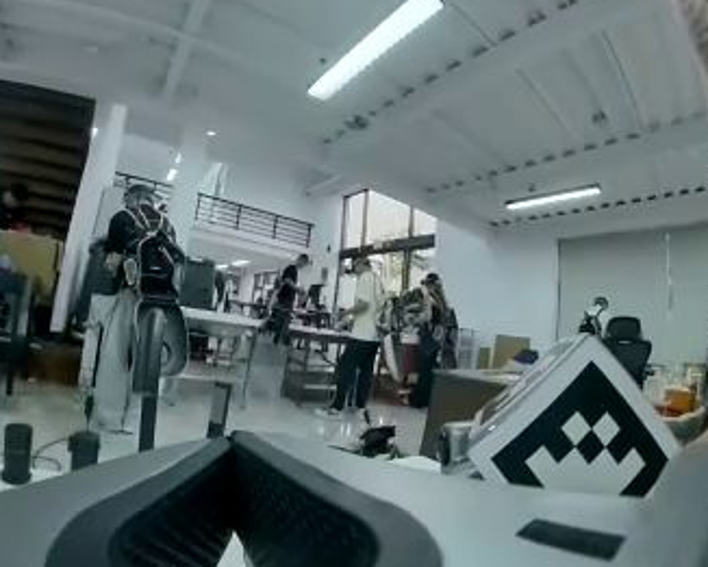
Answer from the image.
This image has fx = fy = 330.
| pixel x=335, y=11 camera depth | 74.2 in. |
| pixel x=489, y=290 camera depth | 230.6 in. |
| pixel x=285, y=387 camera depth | 133.6 in. |
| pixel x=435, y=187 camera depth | 191.5 in. |
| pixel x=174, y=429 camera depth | 74.3 in. |
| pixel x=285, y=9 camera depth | 72.0 in. |
